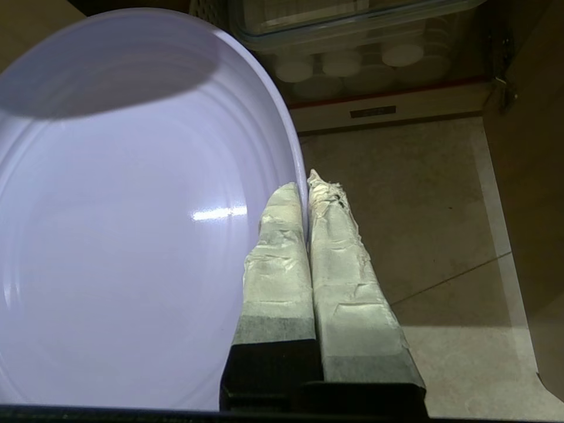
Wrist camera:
The z-distance from the camera to the dish seen at x=90, y=217 is 181 millimeters.
The camera's distance to the spot at pixel x=517, y=164 comes out to 488 millimeters.
Comparing the spot at pixel x=19, y=295 with the box seen at x=360, y=40, the object at greater depth is the box seen at x=360, y=40.
In camera coordinates, the spot at pixel x=467, y=309 has a depth of 607 millimeters.
In this image, the depth of the spot at pixel x=519, y=138 is roughly 467 millimeters.
